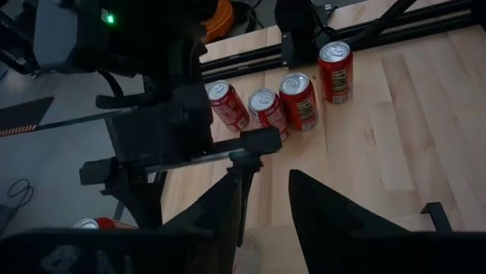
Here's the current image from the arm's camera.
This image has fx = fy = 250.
the red-and-white can at <335, 53> actual length: 126 mm.
3D distance between the red-and-white can at <335, 53> and the silver-and-red can at <266, 106>: 164 mm.
the red-and-white can at <335, 53> - width: 61 mm.
the silver-and-red can at <266, 106> distance from viewpoint: 446 mm.
